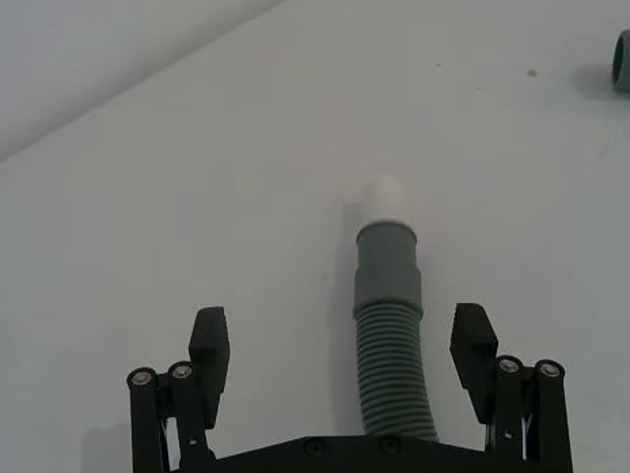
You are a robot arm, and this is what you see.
Q: Does the camera see the spot at [246, 370] at a greater distance than the spot at [204, 356]? Yes or no?
A: Yes.
Q: Does the camera see the spot at [478, 40] at a greater distance than the spot at [198, 283]? Yes or no?
A: Yes.
Q: please estimate depth for the spot at [352, 275]
Report lengths in m.
A: 0.225
Q: Estimate the distance from the camera to the spot at [260, 257]. Report lengths in m.
A: 0.232
Q: Please report the distance between the lens and the spot at [443, 231]. Report lengths in m.
A: 0.229
Q: What is the true 3D distance from the spot at [352, 275] to the spot at [198, 283] (m)?
A: 0.065
